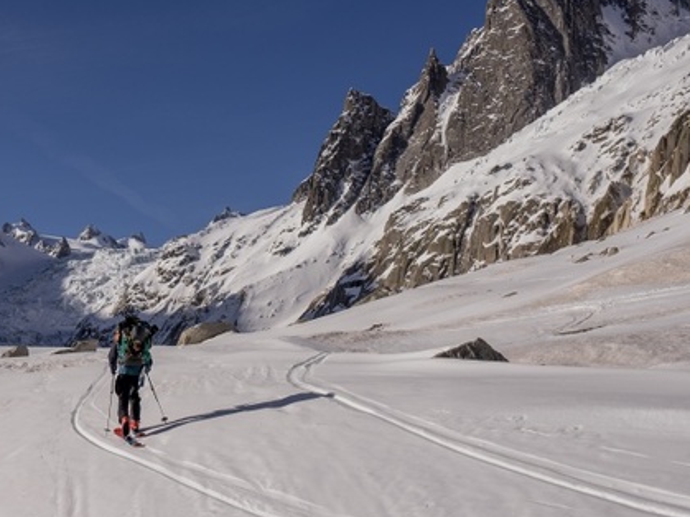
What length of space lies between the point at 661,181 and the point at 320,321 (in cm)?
4230

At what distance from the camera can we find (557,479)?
7791 millimetres

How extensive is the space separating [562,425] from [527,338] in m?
12.8

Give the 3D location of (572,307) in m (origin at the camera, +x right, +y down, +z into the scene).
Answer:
(7.34, 1.70, 26.96)

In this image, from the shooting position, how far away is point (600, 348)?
18.3m

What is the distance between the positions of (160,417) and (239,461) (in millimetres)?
4256

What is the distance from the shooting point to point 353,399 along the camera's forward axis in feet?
44.0

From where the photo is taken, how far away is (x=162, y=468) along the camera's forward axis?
8.72m

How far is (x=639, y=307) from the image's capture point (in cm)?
2346

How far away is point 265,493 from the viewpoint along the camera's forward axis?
293 inches

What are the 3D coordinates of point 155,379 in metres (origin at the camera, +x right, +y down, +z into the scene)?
(-4.74, 3.00, 17.47)

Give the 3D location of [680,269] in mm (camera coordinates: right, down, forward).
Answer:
(10849, 425, 27527)

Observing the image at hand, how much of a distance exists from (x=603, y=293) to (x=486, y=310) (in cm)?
578

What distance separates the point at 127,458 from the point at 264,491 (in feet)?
9.07

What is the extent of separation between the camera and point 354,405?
12.8m

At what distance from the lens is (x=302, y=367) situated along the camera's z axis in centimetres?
1918

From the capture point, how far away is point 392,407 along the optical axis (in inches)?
487
